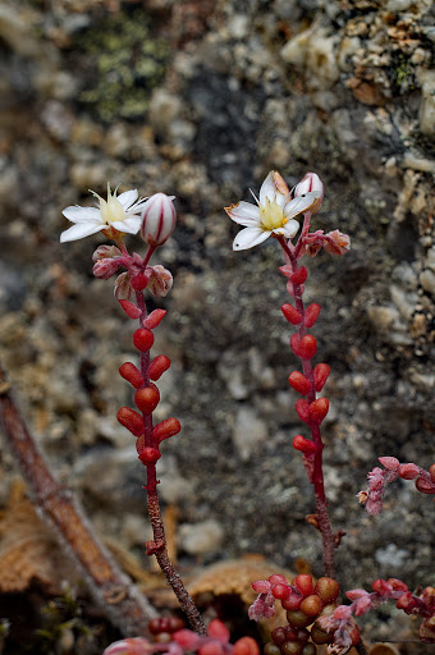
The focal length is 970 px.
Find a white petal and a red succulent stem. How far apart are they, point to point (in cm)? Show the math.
White petal: pixel (79, 232), depth ≈ 11.6 cm
Red succulent stem: pixel (314, 426), depth ≈ 12.1 cm
Difference across the image ≈ 3.7 cm
Depth difference = 12.1 - 11.6 = 0.5 cm
Straight-line distance = √(difference across the image² + depth difference²) = √(3.7² + 0.5²) = 3.7 cm
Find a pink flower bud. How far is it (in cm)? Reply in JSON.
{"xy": [158, 219], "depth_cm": 11.2}
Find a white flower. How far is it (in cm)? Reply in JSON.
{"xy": [269, 213], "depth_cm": 11.7}
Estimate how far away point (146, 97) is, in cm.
17.7
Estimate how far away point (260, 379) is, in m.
0.161
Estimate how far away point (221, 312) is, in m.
0.165
